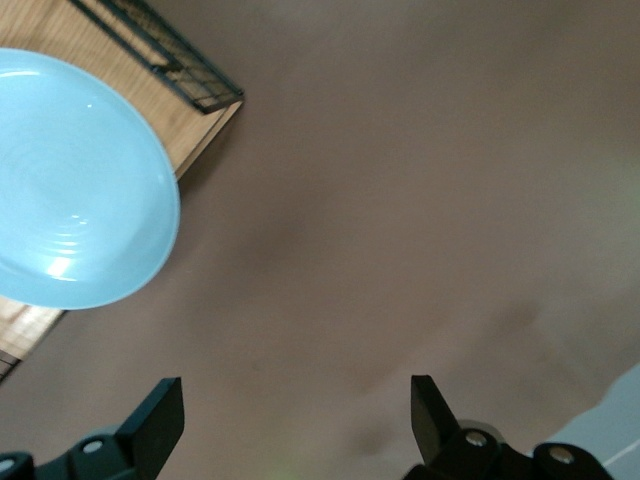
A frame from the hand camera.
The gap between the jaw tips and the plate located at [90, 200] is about 23.7 cm.
